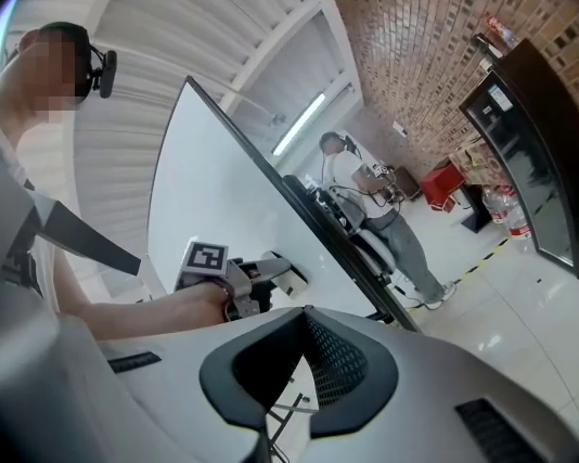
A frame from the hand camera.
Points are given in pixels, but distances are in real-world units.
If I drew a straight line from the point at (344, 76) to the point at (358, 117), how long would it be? About 105.0 cm apart.
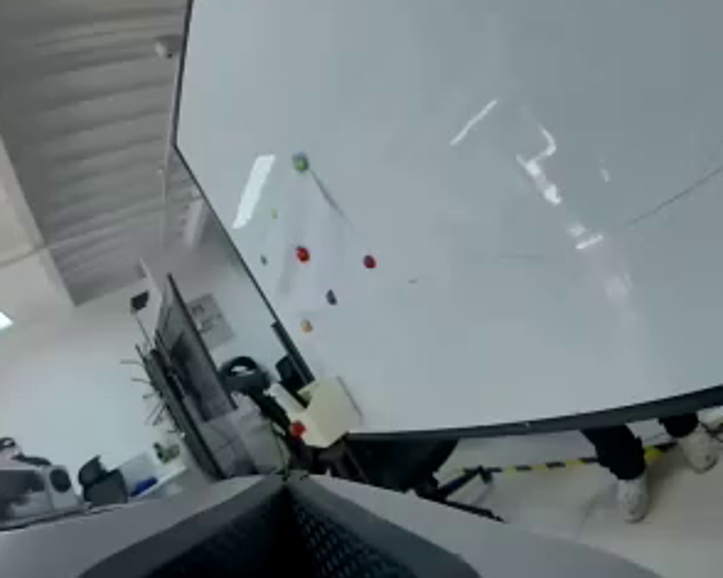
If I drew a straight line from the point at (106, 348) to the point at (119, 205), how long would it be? About 154.3 cm apart.
